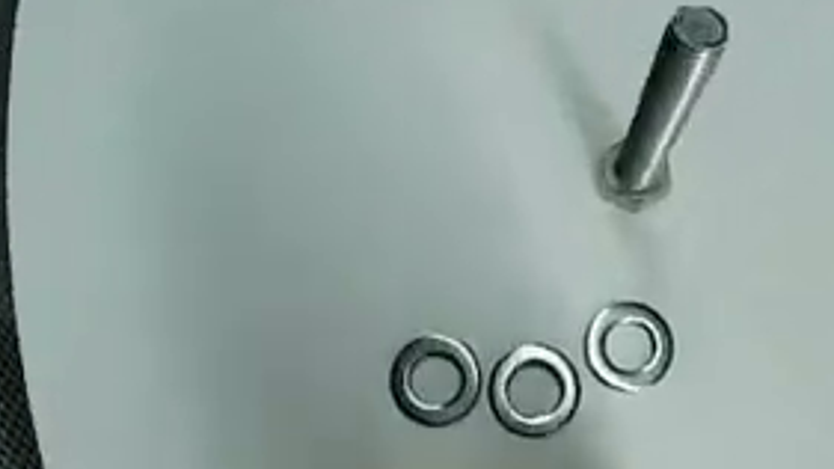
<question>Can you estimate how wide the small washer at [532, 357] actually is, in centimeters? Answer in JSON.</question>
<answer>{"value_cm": 1.9}</answer>
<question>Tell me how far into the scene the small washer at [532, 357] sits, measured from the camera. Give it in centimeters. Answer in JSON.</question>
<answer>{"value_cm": 13.7}</answer>
